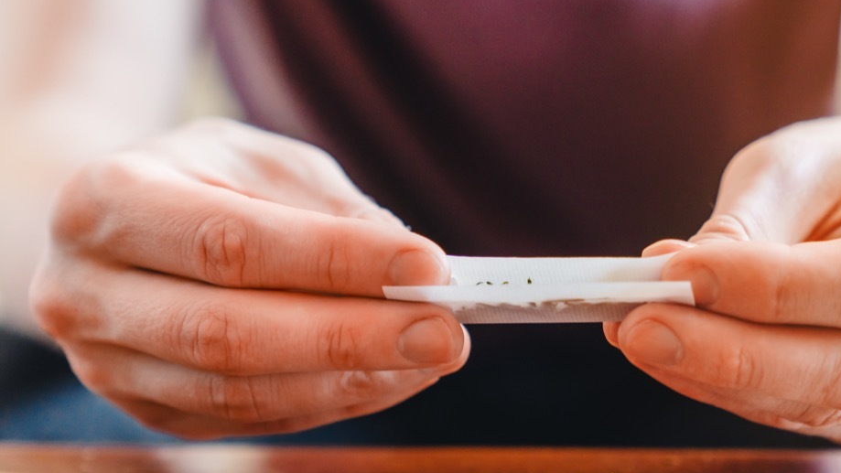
[request] The length of the white rolling paper at (548, 289) is what? Answer in inches.
[reply] 2.7
[request] What distance separates the white rolling paper at (548, 289) from the camera? Answer in inches.
[reply] 11.0
